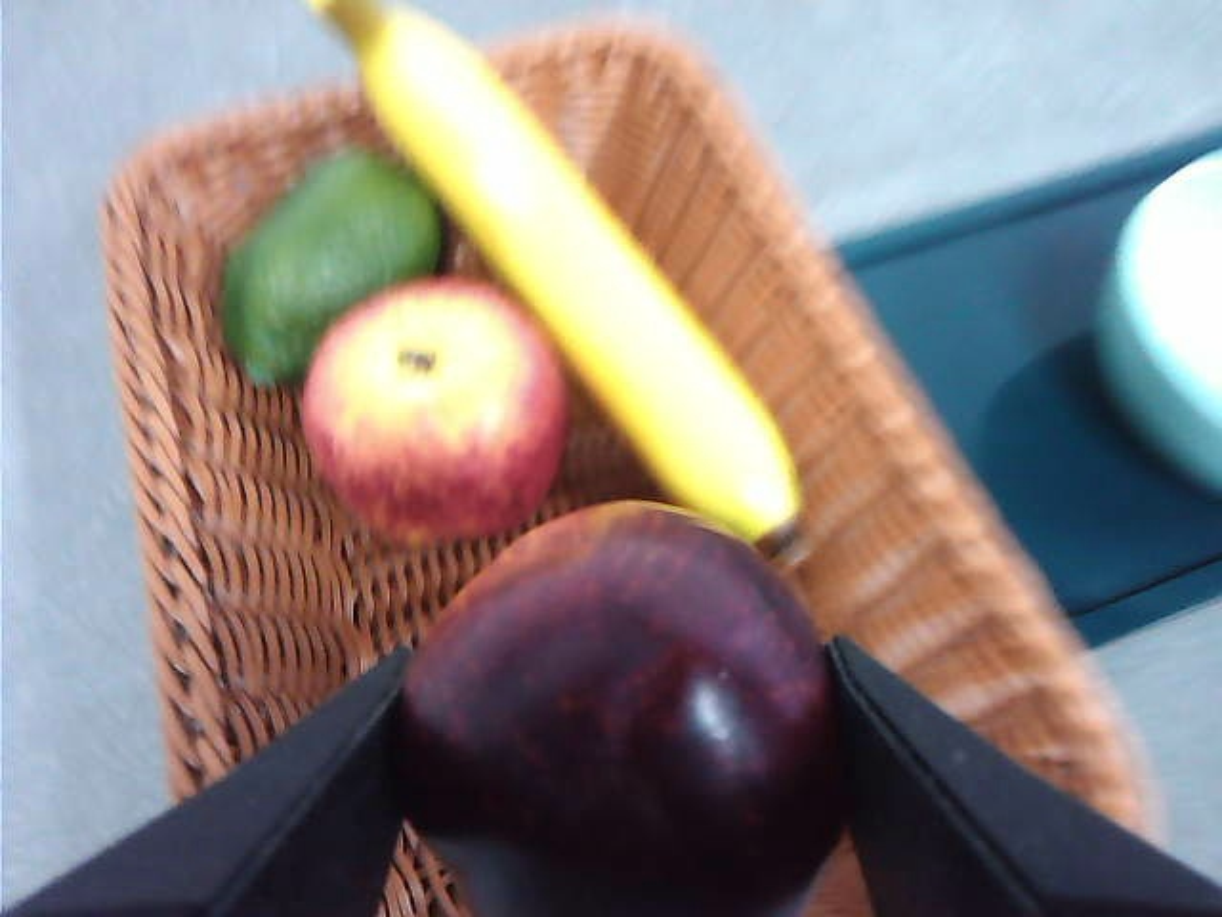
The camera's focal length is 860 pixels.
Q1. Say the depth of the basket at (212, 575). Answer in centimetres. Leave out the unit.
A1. 21.4

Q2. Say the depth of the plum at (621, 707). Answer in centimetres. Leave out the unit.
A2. 8.7

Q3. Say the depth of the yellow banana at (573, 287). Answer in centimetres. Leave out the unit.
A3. 25.4

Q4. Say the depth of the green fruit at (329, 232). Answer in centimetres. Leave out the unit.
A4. 25.4

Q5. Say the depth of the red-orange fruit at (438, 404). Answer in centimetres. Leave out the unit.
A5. 21.3

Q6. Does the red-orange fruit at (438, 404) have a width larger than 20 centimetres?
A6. no

